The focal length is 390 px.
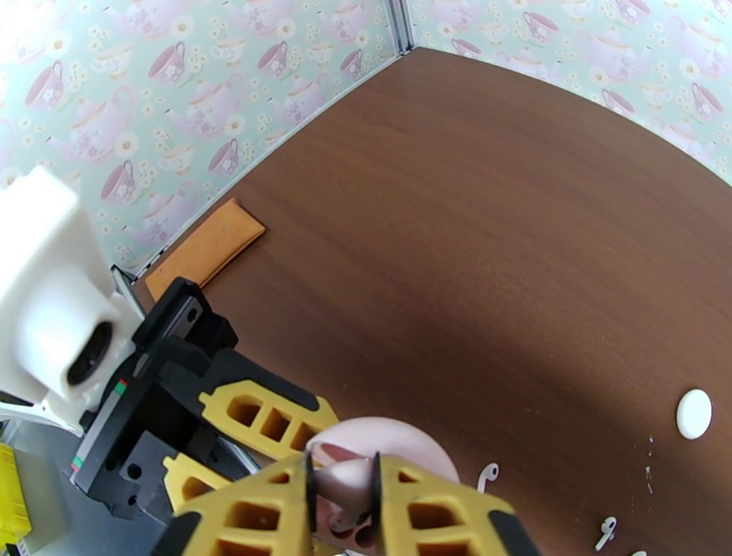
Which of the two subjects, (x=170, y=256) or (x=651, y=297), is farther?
(x=170, y=256)

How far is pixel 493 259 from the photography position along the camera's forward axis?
38.7 centimetres

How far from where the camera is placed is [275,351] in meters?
0.389

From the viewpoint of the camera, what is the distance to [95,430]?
10.3 cm

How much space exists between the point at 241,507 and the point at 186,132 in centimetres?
57.5

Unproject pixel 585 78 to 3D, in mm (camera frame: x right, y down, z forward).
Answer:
(411, -354, 497)

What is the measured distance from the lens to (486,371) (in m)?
0.328

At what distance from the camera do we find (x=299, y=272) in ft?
1.432

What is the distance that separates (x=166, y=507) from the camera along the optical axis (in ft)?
0.312

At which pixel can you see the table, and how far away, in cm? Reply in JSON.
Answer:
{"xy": [476, 229], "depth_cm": 41.2}

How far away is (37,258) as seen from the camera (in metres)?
0.052

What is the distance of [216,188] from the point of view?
612 millimetres

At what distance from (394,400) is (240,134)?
0.491m

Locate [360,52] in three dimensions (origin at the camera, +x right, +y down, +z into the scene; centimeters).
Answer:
(2.1, -46.4, 68.1)

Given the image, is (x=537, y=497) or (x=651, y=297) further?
(x=651, y=297)

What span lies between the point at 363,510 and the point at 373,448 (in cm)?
1.8

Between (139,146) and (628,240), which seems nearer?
(628,240)

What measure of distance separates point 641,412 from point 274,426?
34.0 centimetres
